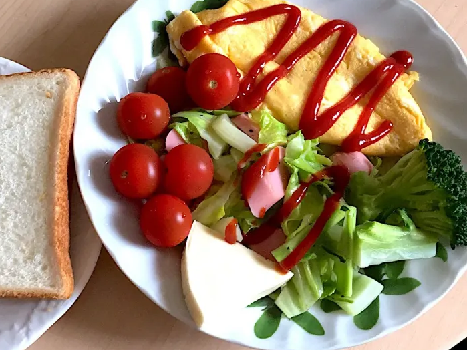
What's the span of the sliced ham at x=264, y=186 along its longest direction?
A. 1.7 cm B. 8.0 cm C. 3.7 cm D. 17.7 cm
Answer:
C
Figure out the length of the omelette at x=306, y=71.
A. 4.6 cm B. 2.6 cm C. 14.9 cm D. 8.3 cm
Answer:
C
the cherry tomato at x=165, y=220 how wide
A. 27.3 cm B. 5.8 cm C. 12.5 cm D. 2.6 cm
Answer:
D
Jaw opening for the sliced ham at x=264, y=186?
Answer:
2.3 cm.
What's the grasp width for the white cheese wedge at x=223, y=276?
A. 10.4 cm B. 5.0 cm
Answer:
B
